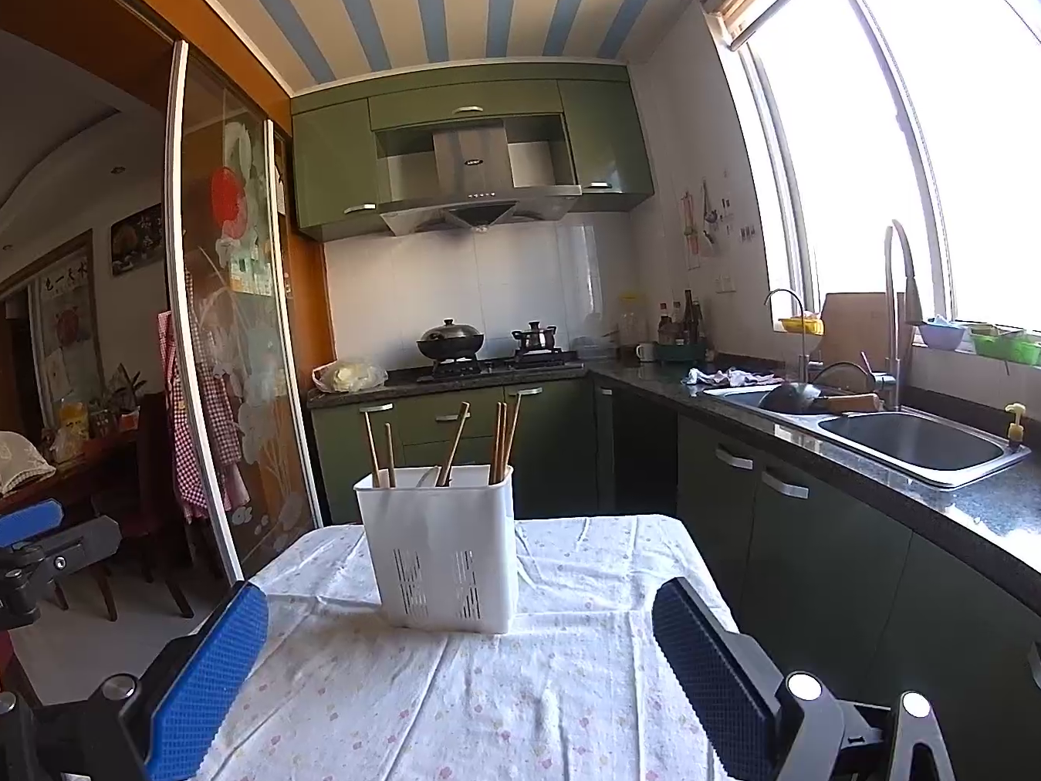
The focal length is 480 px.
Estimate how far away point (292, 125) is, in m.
1.88
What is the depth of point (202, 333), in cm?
128.1
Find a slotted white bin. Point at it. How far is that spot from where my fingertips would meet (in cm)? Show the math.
Where the fingertips would meet: at (458, 588), depth: about 12.9 cm
Slotted white bin: at (439, 544), depth: about 43.1 cm
Forward = object depth - fingertip depth = 43.1 - 12.9 = 30.2 cm
Right of the fingertips: about -1.4 cm
Down from the fingertips: about 4.3 cm
Straight-line distance = sqrt(forward^2 + right^2 + down^2) = sqrt(30.2^2 + (-1.4)^2 + 4.3^2) = 30.5 cm
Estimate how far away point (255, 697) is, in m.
0.38
